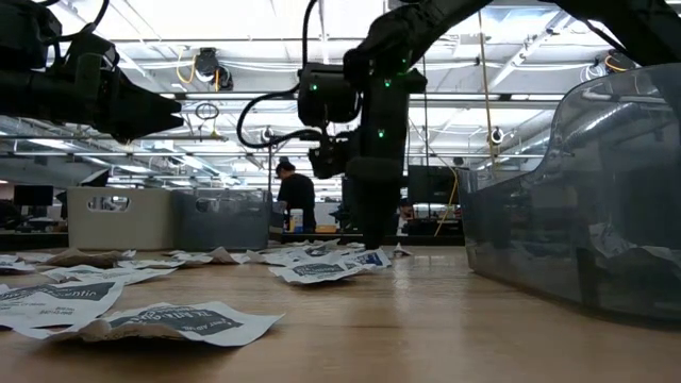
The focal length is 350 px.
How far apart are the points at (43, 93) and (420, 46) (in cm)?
44.3
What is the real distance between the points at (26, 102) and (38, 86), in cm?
2.3
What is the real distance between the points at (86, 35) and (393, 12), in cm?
36.7
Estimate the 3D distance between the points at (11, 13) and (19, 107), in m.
0.105
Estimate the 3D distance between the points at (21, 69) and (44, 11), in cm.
8.0
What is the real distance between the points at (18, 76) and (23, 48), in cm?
3.5
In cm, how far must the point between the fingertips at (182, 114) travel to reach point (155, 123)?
5.0
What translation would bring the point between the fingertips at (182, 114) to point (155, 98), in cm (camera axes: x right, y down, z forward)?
-1.0, -0.8, -4.9
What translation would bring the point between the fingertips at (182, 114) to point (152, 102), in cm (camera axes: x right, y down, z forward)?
-1.3, -0.3, -5.1
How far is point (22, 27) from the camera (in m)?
0.394
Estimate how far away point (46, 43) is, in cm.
41.9
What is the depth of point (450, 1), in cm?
41.4
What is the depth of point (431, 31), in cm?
41.7
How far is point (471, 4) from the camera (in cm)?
42.2
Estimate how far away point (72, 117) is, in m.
0.413
